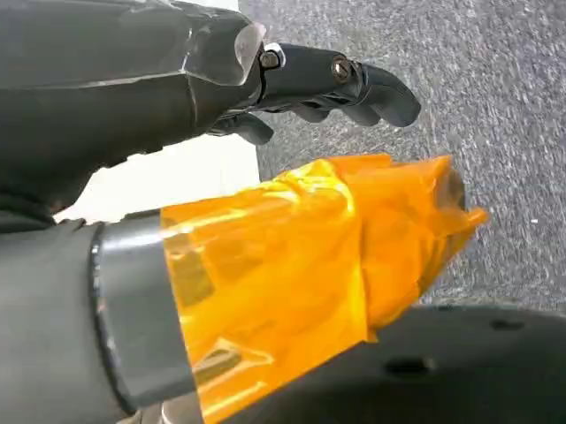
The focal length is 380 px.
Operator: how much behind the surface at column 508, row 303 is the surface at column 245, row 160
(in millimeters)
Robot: 498
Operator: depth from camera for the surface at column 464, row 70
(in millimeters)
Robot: 553
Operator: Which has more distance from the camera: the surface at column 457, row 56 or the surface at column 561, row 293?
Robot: surface at column 457, row 56
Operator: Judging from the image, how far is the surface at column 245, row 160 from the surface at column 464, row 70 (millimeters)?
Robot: 586
